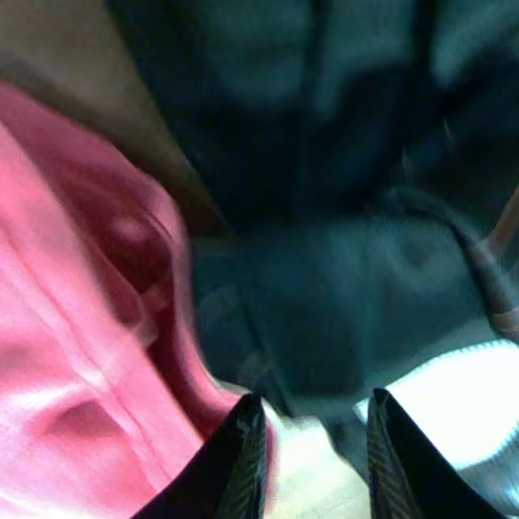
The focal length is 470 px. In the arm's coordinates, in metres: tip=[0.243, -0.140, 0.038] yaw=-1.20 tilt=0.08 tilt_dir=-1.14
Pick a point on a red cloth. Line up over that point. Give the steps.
Red cloth: pixel (23, 418)
Going straight down, the gripper lands at: (310, 414)
Offset right in the image ≈ -0.079 m
Offset up in the image ≈ -0.023 m
Image right, in the arm's axes = (cos(yaw), sin(yaw)) = (cos(-1.20), sin(-1.20)) = (0.362, -0.932)
Image up, in the arm's axes = (-sin(yaw), cos(yaw)) = (0.932, 0.362)
Move = offset right × image right + offset up × image up = -0.079 × (0.362, -0.932) + (-0.023) × (0.932, 0.362) = (-0.050, 0.065) m
New position = tip + move = (0.243, -0.140) + (-0.050, 0.065) = (0.193, -0.075) m
Length of the move = √((-0.050)² + 0.065²) = 0.082 m
Lined up before the move (within 0.02 m)? 0.082 ≥ 0.02, so no
